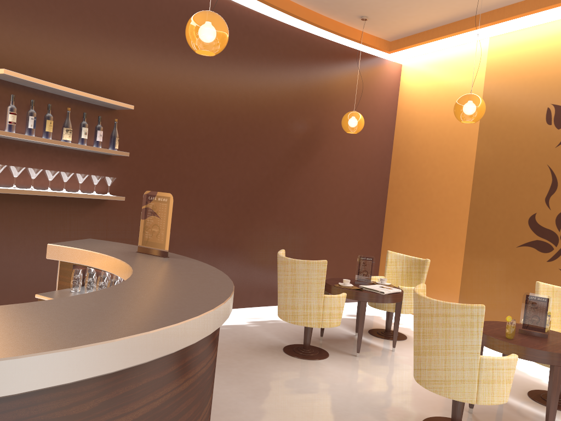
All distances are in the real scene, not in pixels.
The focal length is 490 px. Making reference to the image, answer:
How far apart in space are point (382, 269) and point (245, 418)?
179 inches

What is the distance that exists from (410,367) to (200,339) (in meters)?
3.65

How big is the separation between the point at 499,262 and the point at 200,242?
3586mm

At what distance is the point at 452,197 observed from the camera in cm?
650

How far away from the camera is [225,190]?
5896 mm

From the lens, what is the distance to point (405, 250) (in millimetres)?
7147

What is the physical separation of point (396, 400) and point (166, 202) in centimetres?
250

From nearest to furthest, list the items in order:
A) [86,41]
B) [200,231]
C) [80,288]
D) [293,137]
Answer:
[80,288], [86,41], [200,231], [293,137]

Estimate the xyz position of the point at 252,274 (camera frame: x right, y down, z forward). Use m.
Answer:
(-0.36, 0.83, 6.28)

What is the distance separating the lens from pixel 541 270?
5400 millimetres

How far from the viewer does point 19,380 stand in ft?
4.00

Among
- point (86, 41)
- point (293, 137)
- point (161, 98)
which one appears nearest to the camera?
point (86, 41)

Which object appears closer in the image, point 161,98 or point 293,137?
point 161,98

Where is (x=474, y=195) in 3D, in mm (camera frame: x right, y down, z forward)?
(2477, -186, 6213)

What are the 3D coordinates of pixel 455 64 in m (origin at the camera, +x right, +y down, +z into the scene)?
(2.39, -1.99, 6.63)

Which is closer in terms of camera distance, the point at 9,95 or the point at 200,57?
the point at 9,95

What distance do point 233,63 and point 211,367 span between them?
439 cm

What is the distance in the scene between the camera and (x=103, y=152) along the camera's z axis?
438 centimetres

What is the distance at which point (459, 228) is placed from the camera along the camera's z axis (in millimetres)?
6361

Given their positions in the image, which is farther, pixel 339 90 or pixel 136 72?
pixel 339 90

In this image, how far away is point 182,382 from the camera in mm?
1824

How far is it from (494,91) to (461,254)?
6.87ft

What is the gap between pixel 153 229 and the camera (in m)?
3.18
